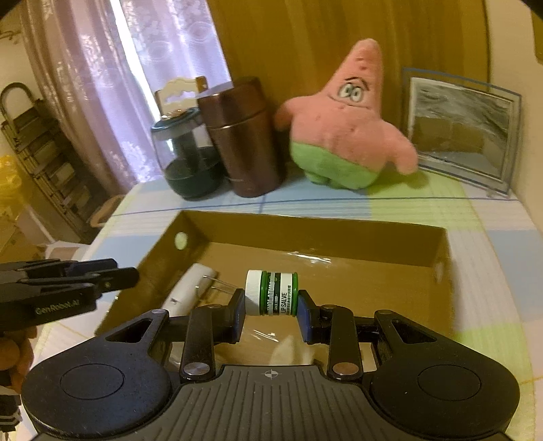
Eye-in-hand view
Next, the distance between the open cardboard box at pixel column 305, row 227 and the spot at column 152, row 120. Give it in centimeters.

My estimate is 143.9 centimeters.

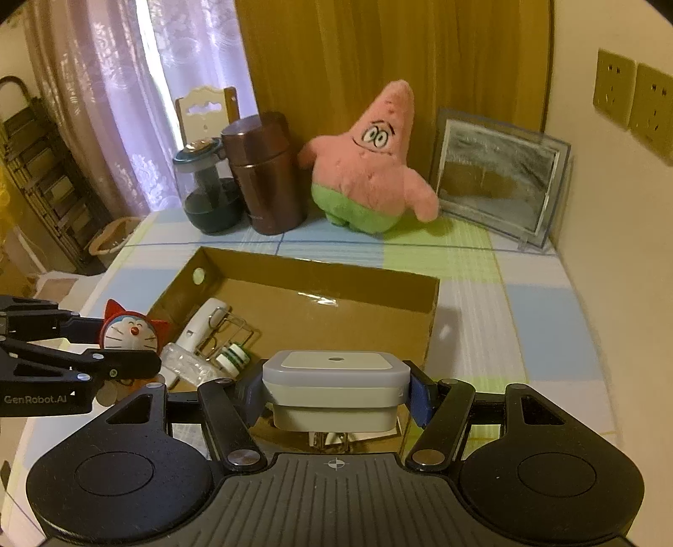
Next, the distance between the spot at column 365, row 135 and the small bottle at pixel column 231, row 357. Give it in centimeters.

My estimate is 35.4 centimeters.

